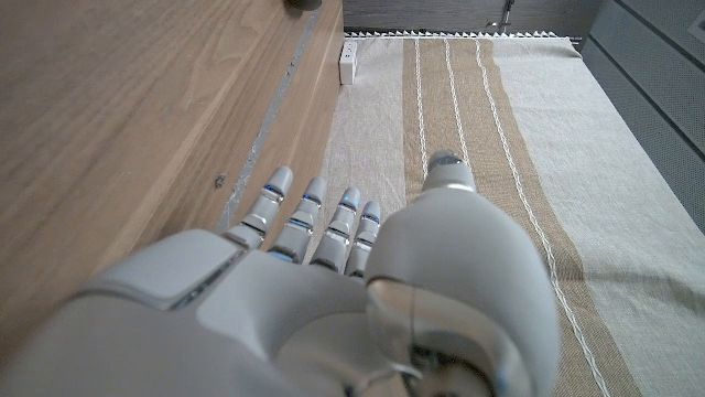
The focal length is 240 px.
* **distance camera to the spot at (618, 203):** 54.2 centimetres.
* **the white box at (348, 63) distance from lens:** 80.2 centimetres.
* **shallower of the spot at (540, 66) and the spot at (71, 207):** The spot at (71, 207).
* **the spot at (369, 41) range from camera:** 96.0 centimetres.
* **camera-to-spot at (241, 15) distance:** 26.0 centimetres.
